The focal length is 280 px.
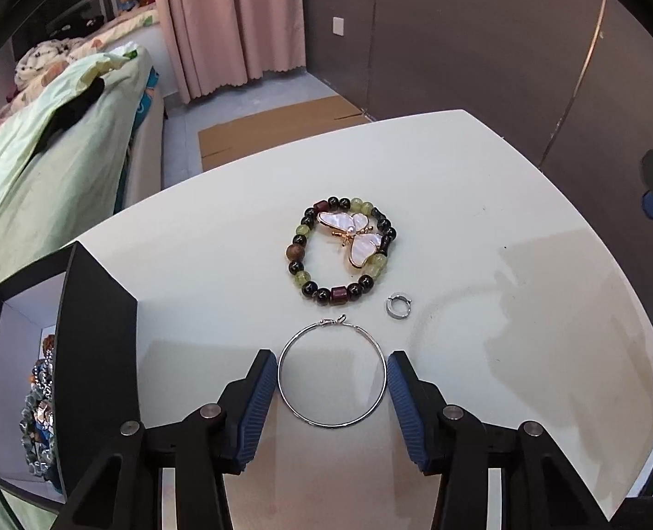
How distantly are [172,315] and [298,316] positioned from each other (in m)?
0.07

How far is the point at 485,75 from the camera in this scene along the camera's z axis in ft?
1.61

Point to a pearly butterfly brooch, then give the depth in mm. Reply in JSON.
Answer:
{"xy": [355, 240], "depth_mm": 154}

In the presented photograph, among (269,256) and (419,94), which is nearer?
(269,256)

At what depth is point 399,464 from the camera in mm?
97

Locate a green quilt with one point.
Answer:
(29, 173)

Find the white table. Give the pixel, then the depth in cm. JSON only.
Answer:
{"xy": [511, 240], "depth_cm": 16.0}

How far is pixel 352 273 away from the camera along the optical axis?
14.8cm

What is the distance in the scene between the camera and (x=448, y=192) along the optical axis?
18.2 centimetres

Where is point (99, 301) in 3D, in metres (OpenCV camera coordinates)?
(-0.107, 0.015, 0.101)

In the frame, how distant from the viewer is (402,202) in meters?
0.18

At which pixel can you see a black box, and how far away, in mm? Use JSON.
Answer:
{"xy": [99, 355], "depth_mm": 90}

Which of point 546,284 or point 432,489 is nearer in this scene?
point 432,489

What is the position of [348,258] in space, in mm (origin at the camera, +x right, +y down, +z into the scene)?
(12, -4, 152)

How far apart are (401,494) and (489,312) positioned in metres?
0.10

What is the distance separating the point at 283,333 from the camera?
5.18 inches

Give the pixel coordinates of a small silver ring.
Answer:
(397,313)

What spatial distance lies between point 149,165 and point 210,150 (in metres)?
0.39

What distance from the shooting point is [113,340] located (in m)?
0.10

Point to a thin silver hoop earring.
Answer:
[334, 424]

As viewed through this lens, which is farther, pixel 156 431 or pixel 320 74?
pixel 320 74

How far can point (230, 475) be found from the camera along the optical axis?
0.09 metres

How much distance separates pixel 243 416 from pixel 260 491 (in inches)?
2.20
